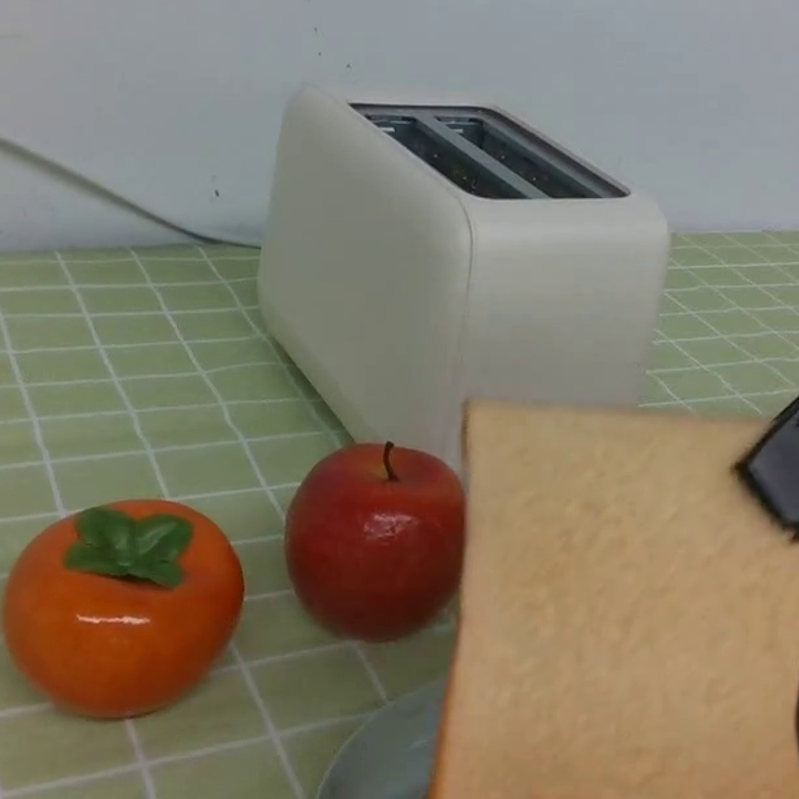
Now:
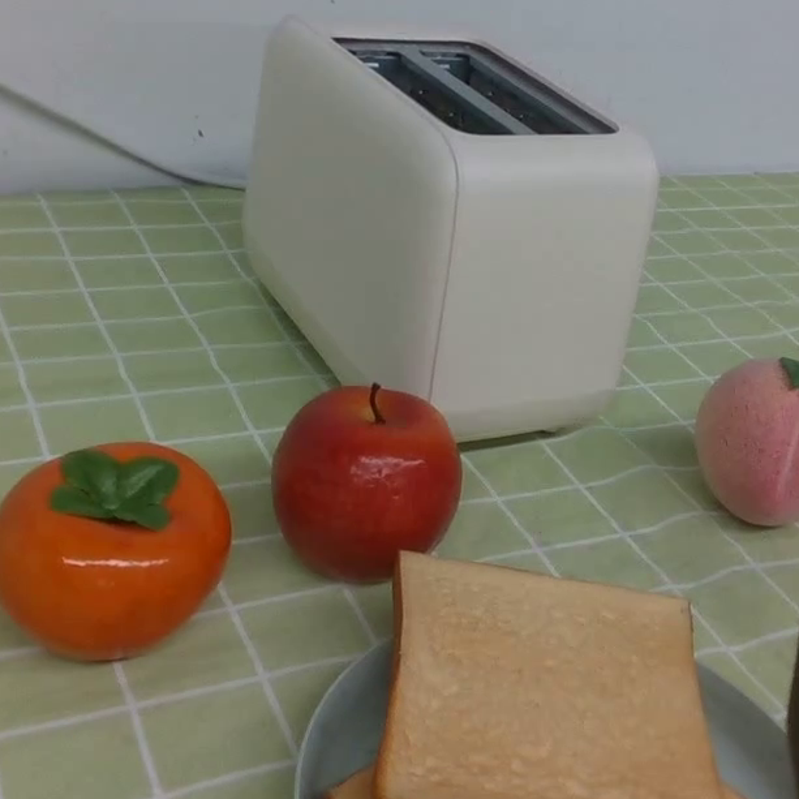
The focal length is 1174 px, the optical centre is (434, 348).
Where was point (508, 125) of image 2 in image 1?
[522, 189]
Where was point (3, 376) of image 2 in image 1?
[19, 432]
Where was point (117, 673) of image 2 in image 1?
[129, 730]
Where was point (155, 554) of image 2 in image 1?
[169, 612]
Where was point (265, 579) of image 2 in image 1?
[278, 635]
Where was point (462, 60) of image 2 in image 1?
[475, 125]
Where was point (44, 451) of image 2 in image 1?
[59, 507]
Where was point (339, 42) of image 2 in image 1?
[355, 107]
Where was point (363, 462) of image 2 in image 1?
[376, 519]
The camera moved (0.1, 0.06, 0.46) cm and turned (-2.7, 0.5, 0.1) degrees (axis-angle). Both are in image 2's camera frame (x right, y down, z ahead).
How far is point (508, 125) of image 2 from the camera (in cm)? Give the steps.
Same point in image 1: (522, 189)
Lens distortion: small
Without the rotation = (522, 189) rotated by (2.7, -0.5, -0.1) degrees = (512, 132)
Shift in y = 132 − 125 = 7 px, too small to triangulate
Estimated depth ≈ 53.4 cm
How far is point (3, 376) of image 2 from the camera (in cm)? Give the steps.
Same point in image 1: (19, 432)
Lens distortion: small
Without the rotation = (19, 432) rotated by (2.7, -0.5, -0.1) degrees = (8, 377)
Shift in x = 8 − 3 = 5 px, too small to triangulate
Estimated depth ≈ 56.8 cm
